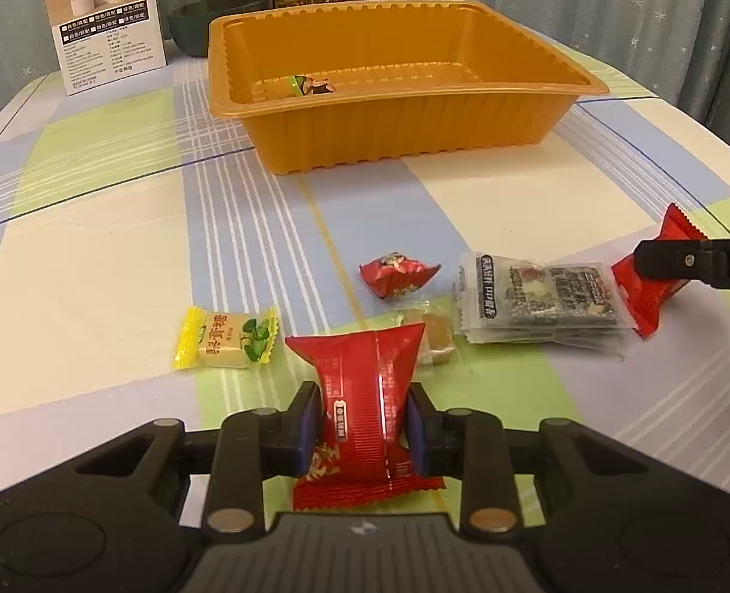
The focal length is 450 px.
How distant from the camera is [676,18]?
0.786 meters

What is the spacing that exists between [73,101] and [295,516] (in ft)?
1.762

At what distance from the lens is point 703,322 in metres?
0.202

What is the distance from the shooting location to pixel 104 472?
2.86 inches

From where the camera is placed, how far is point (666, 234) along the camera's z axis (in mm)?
198

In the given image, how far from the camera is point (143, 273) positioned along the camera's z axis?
0.731 ft

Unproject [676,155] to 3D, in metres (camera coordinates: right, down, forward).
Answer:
(0.293, -0.130, 0.330)

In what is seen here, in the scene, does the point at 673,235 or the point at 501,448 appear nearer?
the point at 501,448

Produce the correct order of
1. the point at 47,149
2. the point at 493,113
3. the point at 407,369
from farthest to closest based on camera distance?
the point at 47,149 > the point at 493,113 > the point at 407,369

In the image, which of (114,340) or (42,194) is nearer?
(114,340)

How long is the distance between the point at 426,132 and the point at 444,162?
0.092ft

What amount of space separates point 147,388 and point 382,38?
370 millimetres

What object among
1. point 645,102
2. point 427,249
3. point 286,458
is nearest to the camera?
point 286,458

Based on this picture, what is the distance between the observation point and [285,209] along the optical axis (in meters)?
0.259

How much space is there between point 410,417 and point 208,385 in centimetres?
9.7

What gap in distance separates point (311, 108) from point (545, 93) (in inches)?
5.99

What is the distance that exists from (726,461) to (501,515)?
0.573 feet

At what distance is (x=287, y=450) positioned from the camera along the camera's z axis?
0.092 m

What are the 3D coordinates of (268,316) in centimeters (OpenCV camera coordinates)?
(-4.2, 0.9, 19.2)

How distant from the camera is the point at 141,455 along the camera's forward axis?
8.2 cm

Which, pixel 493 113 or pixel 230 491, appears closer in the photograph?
pixel 230 491

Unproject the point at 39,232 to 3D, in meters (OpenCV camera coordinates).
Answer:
(-0.224, -0.042, 0.247)

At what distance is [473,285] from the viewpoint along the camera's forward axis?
7.61 inches
